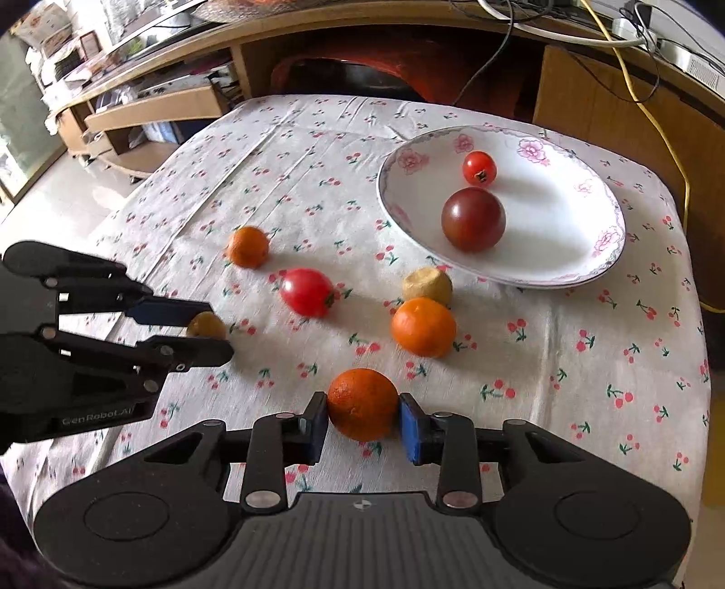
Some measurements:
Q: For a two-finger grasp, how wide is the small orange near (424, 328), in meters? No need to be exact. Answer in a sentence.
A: The estimated width of the small orange near (424, 328) is 0.03 m.
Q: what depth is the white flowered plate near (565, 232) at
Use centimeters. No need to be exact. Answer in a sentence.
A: In camera coordinates, the white flowered plate near (565, 232) has a depth of 21 cm.
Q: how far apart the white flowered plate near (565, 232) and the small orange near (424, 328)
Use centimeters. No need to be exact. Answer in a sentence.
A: The distance from the white flowered plate near (565, 232) to the small orange near (424, 328) is 15 cm.
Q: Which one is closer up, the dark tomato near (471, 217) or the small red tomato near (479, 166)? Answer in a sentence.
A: Between the small red tomato near (479, 166) and the dark tomato near (471, 217), the nearer to the camera turns out to be the dark tomato.
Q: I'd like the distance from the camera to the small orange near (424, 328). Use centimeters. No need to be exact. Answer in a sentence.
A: In camera coordinates, the small orange near (424, 328) has a depth of 16 cm.
